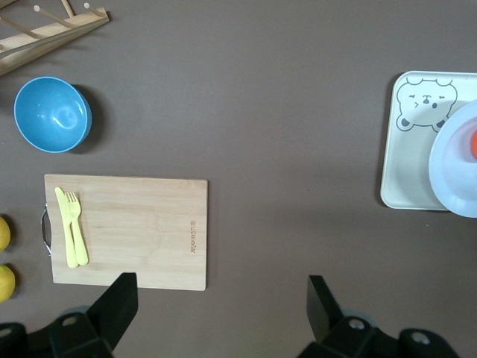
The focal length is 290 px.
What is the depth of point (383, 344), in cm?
10.1
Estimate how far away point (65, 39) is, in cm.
53.3
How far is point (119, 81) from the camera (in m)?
0.56
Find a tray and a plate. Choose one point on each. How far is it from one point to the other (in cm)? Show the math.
Tray: pixel (428, 97), depth ~ 55.3 cm
Plate: pixel (452, 163), depth ~ 57.2 cm
Difference across the image ~ 14.1 cm
Depth difference = 57.2 - 55.3 = 1.9 cm
Distance = sqrt(difference across the image**2 + depth difference**2) = sqrt(14.1**2 + 1.9**2) = 14.2 cm
